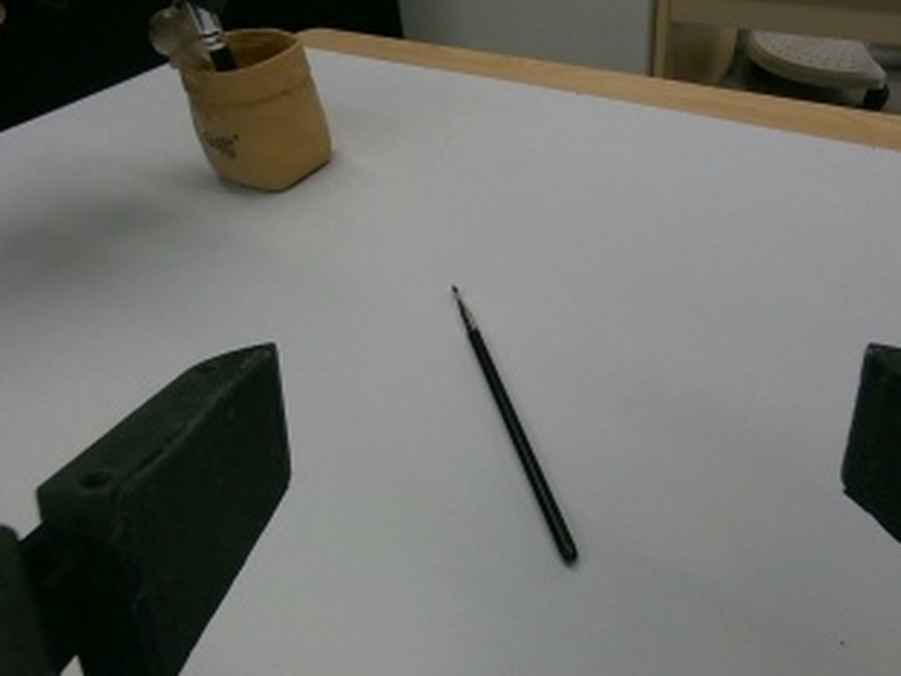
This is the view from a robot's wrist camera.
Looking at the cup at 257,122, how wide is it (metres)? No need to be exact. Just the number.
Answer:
0.07
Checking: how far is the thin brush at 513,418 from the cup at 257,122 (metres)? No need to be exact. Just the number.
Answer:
0.25
